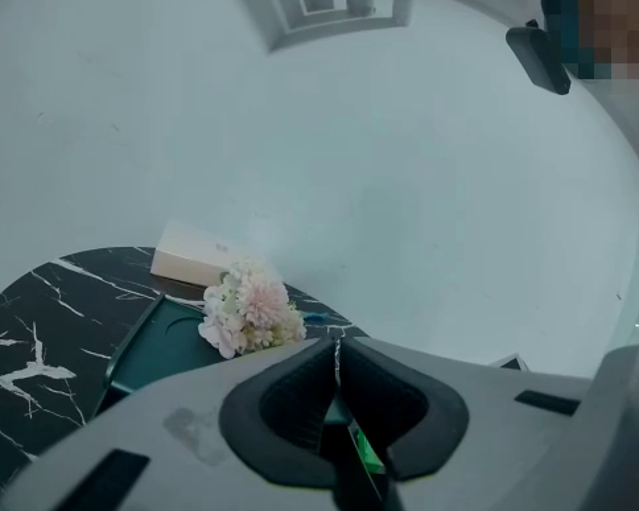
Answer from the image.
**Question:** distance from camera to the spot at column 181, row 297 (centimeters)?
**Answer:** 34.3 centimeters

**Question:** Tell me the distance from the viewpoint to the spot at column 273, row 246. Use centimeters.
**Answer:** 71.0 centimeters

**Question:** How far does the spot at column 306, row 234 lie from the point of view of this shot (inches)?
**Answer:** 27.1 inches

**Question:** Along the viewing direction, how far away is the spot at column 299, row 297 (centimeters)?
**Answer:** 63.8 centimeters

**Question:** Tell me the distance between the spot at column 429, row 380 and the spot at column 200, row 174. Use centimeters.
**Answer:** 93.3 centimeters

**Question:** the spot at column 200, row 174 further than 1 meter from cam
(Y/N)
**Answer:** N

